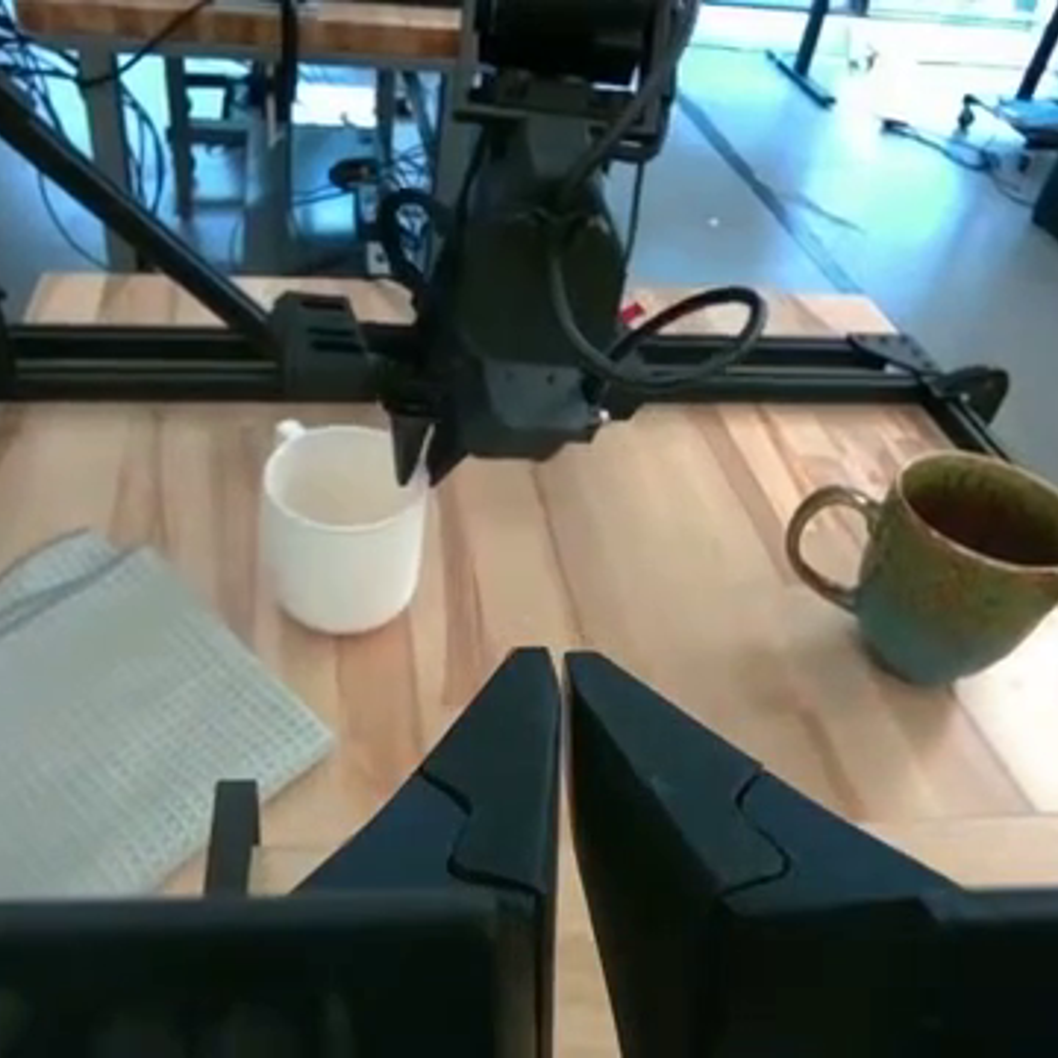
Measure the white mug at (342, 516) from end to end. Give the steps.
Physical size ~ 11.6 cm
Opposite edges: (332, 633), (350, 428)
Apparent size = sqrt((350 - 332)**2 + (633 - 428)**2) = 206 px
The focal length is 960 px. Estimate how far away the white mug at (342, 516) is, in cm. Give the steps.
Distance = focal length * physical size / apparent size = 960 * 11.6 / 206 = 54.1 cm
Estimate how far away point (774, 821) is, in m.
0.07
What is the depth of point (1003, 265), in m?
3.36
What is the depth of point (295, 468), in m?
0.52
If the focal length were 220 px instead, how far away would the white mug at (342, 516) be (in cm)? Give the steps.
Distance = focal length * physical size / apparent size = 220 * 11.6 / 206 = 12.4 cm
